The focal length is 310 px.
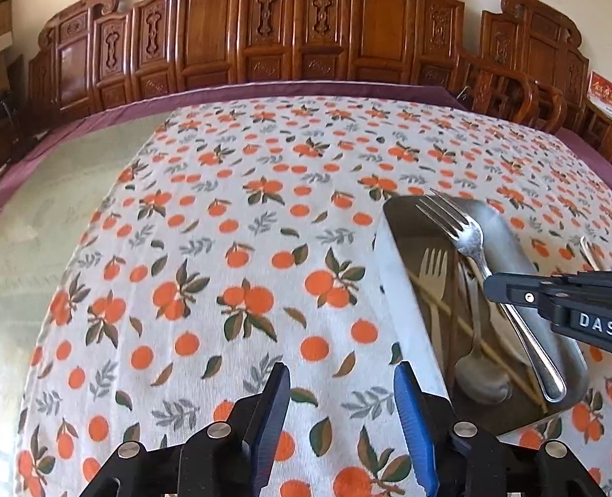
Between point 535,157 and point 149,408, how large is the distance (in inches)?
28.89

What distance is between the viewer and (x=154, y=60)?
106.4 cm

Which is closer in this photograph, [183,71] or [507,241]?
[507,241]

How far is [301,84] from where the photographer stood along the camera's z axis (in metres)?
1.082

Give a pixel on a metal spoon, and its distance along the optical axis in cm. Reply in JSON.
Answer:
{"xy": [479, 372], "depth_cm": 18.1}

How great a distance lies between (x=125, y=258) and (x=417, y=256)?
11.77 inches

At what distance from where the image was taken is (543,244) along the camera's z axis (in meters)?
0.311

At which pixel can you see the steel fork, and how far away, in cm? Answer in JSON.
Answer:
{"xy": [469, 240], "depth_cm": 27.1}

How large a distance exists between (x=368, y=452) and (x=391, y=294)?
0.121 m

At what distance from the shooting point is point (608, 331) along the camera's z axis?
0.250ft

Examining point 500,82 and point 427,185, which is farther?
point 500,82

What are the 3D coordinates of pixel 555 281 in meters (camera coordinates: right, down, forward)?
(0.153, 0.015, 0.148)

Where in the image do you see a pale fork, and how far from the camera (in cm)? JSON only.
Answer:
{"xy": [435, 283], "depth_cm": 25.4}

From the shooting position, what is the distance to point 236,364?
8.45 inches

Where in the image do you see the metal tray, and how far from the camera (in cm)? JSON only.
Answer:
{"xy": [412, 313], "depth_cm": 18.9}

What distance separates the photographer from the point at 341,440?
17.4 cm

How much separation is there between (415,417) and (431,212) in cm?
23.5

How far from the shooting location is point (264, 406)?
0.089 metres

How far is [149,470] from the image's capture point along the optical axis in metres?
0.061

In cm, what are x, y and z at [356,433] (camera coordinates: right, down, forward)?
(3.1, 12.0, 17.7)

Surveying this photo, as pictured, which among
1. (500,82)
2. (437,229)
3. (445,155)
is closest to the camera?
(437,229)
